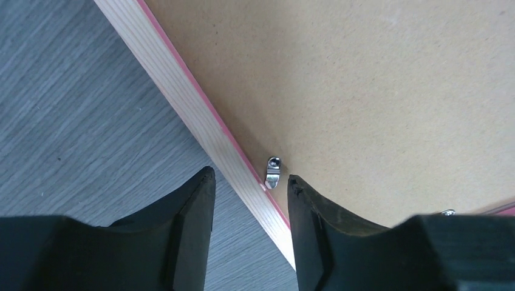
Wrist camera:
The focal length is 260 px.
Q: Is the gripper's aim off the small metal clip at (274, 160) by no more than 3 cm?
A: yes
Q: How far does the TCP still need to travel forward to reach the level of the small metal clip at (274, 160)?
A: ~0.009 m
